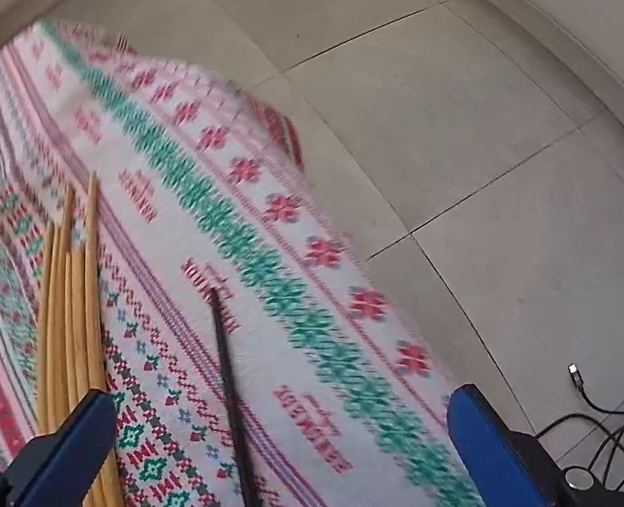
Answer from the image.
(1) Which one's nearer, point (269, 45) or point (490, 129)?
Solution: Point (490, 129), I think.
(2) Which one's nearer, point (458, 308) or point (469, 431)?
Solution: Point (469, 431), I think.
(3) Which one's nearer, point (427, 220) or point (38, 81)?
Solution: Point (38, 81), I think.
